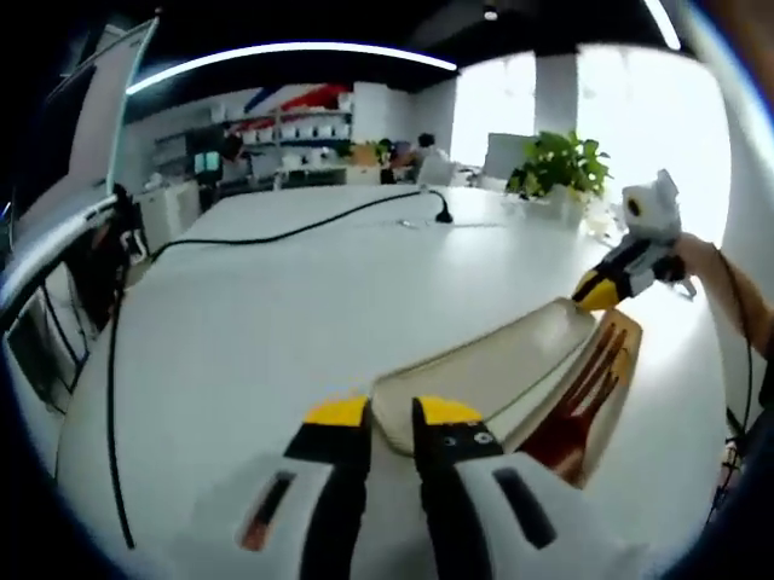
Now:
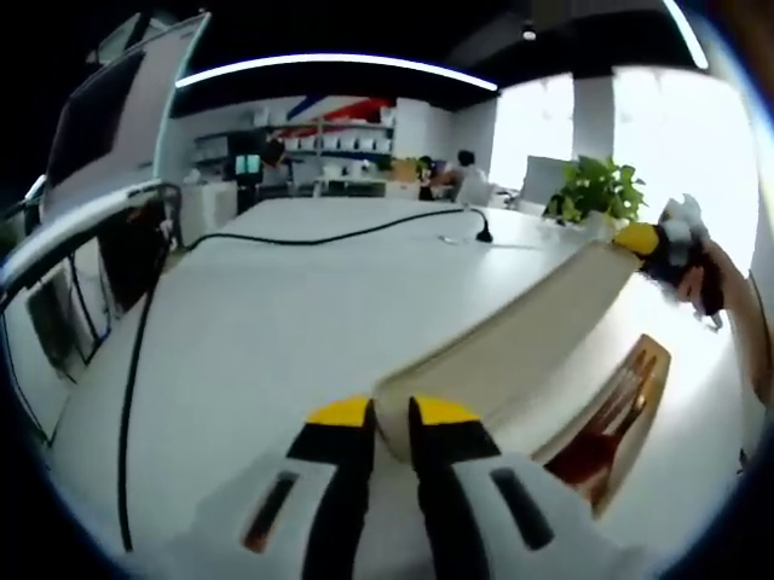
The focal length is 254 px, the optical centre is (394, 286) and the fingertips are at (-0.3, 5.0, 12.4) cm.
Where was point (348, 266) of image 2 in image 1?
[309, 260]
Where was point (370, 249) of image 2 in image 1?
[332, 241]
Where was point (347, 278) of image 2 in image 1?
[309, 272]
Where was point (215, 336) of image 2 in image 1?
[188, 345]
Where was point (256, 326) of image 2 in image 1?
[225, 331]
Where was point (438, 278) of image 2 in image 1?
[399, 264]
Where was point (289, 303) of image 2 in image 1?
[255, 304]
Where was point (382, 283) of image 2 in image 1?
[343, 274]
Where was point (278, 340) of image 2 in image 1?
[248, 342]
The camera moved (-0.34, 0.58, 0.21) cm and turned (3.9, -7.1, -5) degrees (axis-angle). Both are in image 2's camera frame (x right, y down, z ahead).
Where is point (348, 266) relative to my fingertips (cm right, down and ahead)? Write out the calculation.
Match in image 1: (309, 260)
Lens distortion: small
Corrected for the turn = (309, 260) rotated by (-3.9, 7.1, 5) degrees = (345, 272)
Parallax in y = 272 - 266 = 6 px, too small to triangulate
Depth ~ 30.2 cm
Right of the camera = (x - centre x) * depth / focal length = (348 - 394) * 30.2 / 254 = -5.5 cm
Down from the camera = (y - centre y) * depth / focal length = (266 - 286) * 30.2 / 254 = -2.4 cm
From the fingertips = (right, down, depth) - fingertips = (-5.5, -2.4, 30.2) - (-0.3, 5.0, 12.4) = (-5.2, -7.4, 17.8) cm
Between the fingers? no
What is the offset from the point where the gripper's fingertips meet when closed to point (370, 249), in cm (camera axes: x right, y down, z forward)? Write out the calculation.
Match in image 1: (332, 241)
Lens distortion: small
Corrected for the turn = (332, 241) rotated by (-3.9, 7.1, 5) degrees = (368, 256)
Parallax in y = 256 - 249 = 7 px, too small to triangulate
Depth ~ 36.7 cm
Right of the camera = (x - centre x) * depth / focal length = (370 - 394) * 36.7 / 254 = -3.5 cm
Down from the camera = (y - centre y) * depth / focal length = (249 - 286) * 36.7 / 254 = -5.3 cm
From the fingertips = (right, down, depth) - fingertips = (-3.5, -5.3, 36.7) - (-0.3, 5.0, 12.4) = (-3.2, -10.3, 24.3) cm
Between the fingers? no
